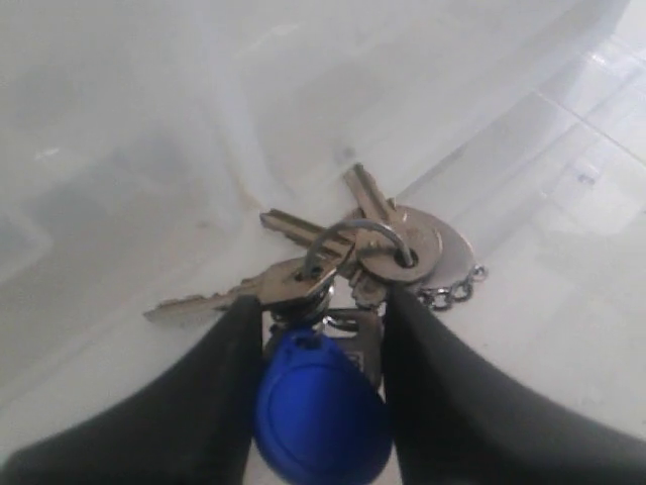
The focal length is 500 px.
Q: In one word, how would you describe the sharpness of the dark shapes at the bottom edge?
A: Blurry
Q: Tell me which of the blue fob at (318, 405) and pixel (566, 158) sits nearer to the lens.
A: The blue fob at (318, 405).
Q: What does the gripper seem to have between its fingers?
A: A blue fob attached to keys
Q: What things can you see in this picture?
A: A bunch of metal keys on a ring, a blue fob, a short chain, dark gripper fingers and a pale, translucent plastic surface.
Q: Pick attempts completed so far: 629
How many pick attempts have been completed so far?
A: 629 pick attempts
